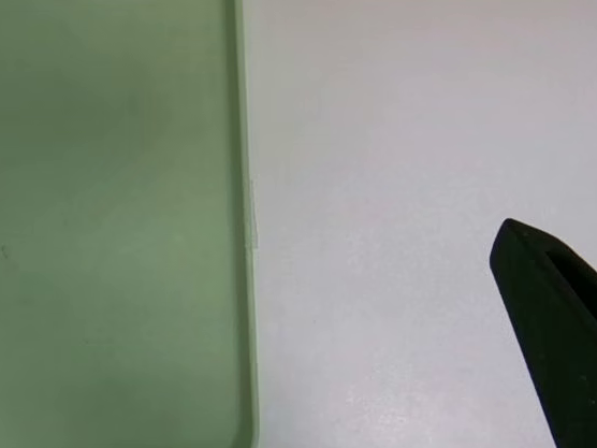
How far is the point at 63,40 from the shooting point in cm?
29.6

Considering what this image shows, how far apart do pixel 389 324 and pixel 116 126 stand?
0.493 feet

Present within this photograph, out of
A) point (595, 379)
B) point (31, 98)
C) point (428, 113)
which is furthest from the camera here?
point (428, 113)

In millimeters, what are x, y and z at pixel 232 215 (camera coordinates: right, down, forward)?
(-30, -4, 310)

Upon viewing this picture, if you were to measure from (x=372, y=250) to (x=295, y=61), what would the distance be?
90mm

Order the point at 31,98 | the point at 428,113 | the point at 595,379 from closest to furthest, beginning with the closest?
the point at 595,379 → the point at 31,98 → the point at 428,113

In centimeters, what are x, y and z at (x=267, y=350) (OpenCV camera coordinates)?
(-1.5, 5.7, 31.5)

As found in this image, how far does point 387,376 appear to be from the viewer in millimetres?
324

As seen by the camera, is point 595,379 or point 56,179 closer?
point 595,379

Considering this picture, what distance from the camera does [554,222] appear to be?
0.335 m

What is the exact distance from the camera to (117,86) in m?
0.301

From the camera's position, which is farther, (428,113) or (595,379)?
(428,113)

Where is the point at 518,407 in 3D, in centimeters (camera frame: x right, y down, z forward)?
(9.7, 8.3, 33.3)

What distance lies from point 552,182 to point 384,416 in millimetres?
127

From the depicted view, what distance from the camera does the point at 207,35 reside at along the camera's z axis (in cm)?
30.7

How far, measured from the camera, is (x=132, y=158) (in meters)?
0.302

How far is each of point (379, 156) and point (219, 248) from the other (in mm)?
81

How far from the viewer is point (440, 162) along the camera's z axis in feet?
1.071

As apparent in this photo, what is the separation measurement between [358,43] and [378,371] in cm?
14.5

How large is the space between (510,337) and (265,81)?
6.23 inches

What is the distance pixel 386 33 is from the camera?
1.057 feet

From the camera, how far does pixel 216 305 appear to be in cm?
30.9

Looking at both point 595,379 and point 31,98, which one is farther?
point 31,98
